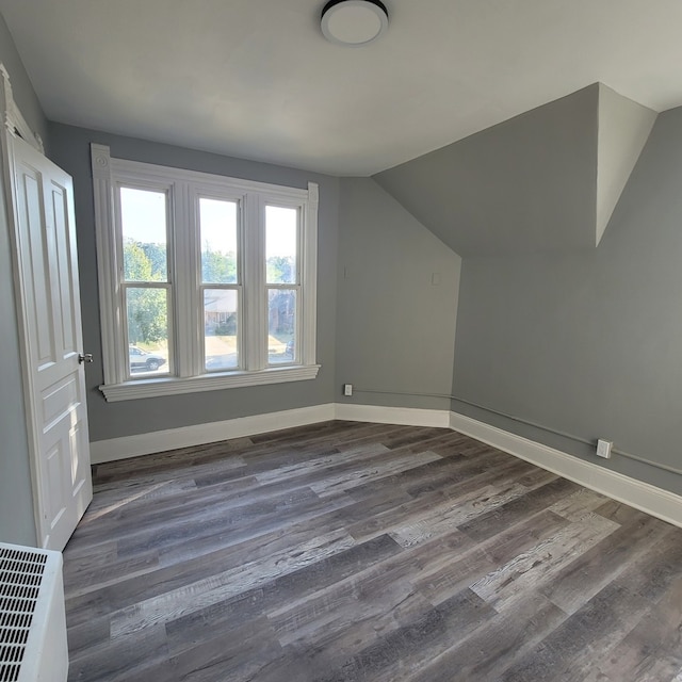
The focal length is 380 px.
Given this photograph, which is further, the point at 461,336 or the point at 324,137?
the point at 461,336

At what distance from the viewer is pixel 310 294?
376 centimetres

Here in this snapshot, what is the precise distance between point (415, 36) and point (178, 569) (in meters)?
2.72

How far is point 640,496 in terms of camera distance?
8.34 ft

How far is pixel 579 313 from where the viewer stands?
9.33 feet

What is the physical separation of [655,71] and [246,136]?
2.42 m

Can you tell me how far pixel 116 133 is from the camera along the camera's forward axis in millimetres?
2789

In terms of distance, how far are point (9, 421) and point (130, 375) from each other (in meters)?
1.62

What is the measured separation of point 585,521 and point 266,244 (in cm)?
321

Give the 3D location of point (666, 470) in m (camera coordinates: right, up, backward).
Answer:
(2.06, -0.82, -2.43)

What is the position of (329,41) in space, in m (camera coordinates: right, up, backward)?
(-0.05, 1.32, -1.69)

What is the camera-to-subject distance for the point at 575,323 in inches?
113

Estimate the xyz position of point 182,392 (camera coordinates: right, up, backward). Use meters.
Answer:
(-1.34, -0.44, -3.25)

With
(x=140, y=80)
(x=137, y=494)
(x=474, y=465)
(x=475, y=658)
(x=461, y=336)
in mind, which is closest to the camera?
(x=475, y=658)

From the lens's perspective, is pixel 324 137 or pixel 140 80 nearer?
pixel 140 80

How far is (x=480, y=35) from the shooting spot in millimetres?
1636

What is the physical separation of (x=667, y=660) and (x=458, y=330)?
107 inches

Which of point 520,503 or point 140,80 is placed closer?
point 140,80

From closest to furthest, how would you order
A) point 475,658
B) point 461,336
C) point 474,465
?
point 475,658
point 474,465
point 461,336

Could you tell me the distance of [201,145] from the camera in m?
3.00

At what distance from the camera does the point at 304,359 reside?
3.85 m

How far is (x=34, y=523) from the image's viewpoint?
1719mm

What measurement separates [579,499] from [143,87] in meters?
3.76
